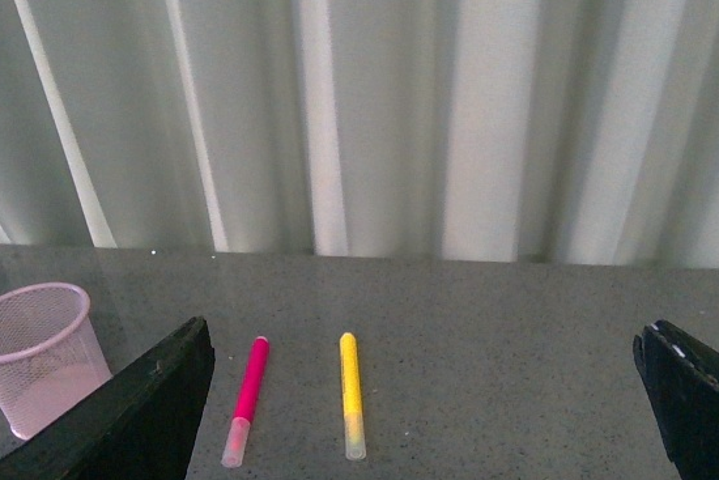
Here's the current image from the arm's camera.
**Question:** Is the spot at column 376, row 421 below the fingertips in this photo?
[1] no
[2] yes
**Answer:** [2]

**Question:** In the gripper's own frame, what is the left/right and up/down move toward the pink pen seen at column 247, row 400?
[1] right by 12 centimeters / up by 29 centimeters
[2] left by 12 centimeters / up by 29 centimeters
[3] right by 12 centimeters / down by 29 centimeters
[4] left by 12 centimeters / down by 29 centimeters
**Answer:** [4]

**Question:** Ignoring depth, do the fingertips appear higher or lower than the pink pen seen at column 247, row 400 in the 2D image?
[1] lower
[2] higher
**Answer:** [2]

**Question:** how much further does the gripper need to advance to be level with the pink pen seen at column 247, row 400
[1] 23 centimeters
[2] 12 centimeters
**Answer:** [1]

